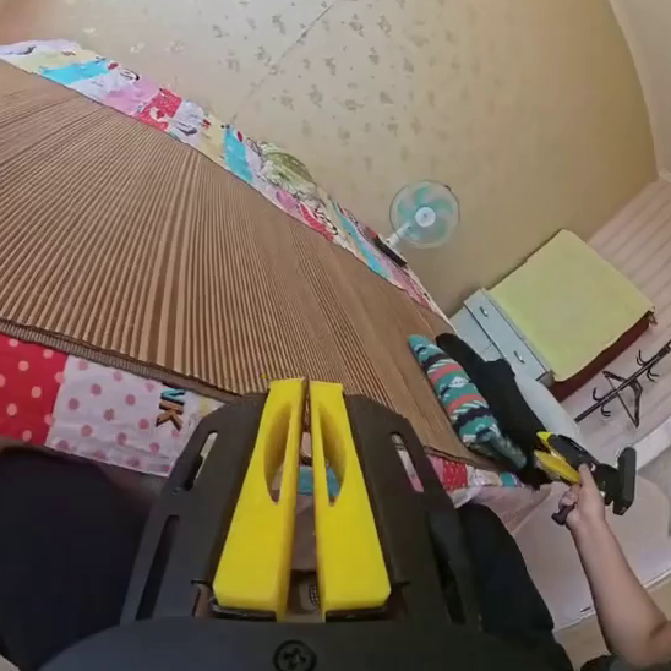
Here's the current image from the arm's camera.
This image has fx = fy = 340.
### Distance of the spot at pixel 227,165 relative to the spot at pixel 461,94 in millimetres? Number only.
1713

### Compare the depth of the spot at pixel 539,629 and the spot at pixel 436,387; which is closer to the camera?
spot at pixel 539,629

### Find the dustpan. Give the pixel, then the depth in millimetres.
Not in view

